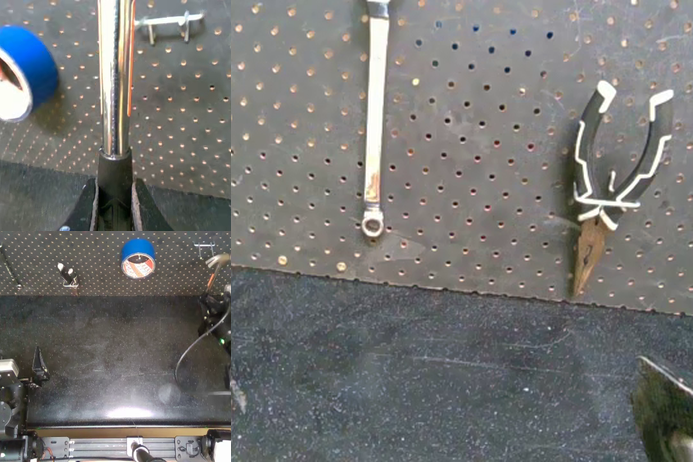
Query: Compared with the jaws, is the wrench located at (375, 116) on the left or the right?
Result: left
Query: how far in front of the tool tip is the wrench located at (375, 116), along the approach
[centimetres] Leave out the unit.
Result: 24.3
